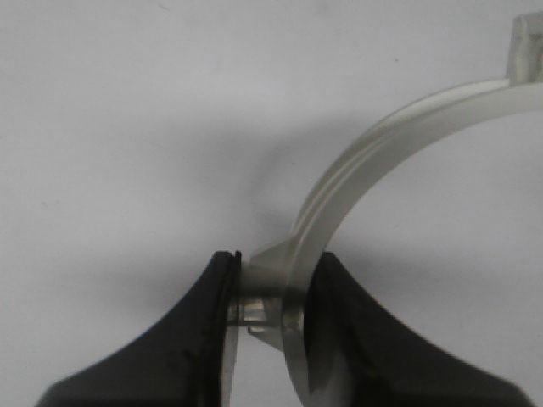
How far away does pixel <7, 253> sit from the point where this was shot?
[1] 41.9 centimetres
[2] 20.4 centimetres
[2] 20.4 centimetres
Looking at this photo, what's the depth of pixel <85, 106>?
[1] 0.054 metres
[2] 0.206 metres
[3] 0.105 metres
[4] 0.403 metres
[2] 0.206 metres
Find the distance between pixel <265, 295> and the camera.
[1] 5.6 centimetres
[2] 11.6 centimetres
[2] 11.6 centimetres
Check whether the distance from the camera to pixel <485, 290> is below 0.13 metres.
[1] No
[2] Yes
[1] No
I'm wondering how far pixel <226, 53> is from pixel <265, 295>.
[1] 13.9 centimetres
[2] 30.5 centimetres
[1] 13.9 centimetres
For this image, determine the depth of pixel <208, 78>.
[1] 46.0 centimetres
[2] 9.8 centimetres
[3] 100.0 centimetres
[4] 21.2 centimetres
[4] 21.2 centimetres
